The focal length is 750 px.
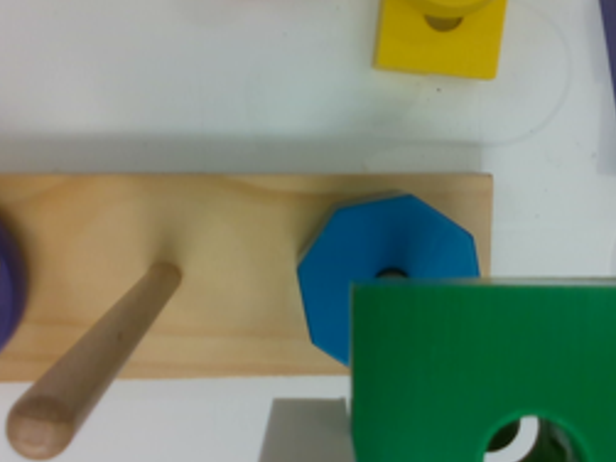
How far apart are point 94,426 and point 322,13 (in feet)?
0.684

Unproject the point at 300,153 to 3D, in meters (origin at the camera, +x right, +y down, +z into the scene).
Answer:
(-0.003, -0.034, 0.331)

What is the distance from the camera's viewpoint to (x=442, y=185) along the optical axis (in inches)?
12.49

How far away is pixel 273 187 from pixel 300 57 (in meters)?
0.059

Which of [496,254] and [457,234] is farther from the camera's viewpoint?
[496,254]

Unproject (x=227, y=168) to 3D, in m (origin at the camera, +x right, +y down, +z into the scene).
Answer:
(-0.035, -0.027, 0.330)

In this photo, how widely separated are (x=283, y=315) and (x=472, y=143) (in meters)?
0.113

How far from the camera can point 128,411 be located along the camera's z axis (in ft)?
1.126

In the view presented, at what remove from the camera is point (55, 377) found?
0.562 ft

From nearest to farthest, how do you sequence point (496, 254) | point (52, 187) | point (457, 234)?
point (457, 234) < point (52, 187) < point (496, 254)

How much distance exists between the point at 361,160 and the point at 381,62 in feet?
0.146

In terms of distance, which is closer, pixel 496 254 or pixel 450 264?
pixel 450 264

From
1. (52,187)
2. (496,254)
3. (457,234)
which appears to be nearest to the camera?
(457,234)

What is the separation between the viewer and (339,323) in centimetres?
29.1

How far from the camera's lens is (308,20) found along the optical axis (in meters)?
0.324

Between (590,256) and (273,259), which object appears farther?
(590,256)

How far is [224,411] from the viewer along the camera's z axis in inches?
13.56

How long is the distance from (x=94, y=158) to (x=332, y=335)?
13.0cm

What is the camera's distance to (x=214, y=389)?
343 mm

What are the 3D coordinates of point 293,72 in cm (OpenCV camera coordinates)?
(-0.6, -6.9, 32.7)

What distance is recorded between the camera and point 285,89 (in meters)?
0.327

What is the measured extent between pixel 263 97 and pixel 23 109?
0.334 ft

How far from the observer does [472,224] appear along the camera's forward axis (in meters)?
0.320
